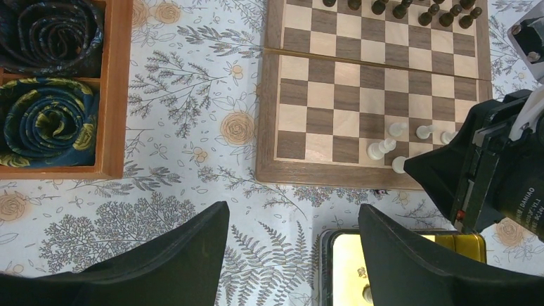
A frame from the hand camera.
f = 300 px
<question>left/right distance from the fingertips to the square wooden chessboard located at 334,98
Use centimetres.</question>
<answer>right: 4.1 cm</answer>
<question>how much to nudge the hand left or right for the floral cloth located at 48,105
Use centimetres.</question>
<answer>left: 23.6 cm</answer>
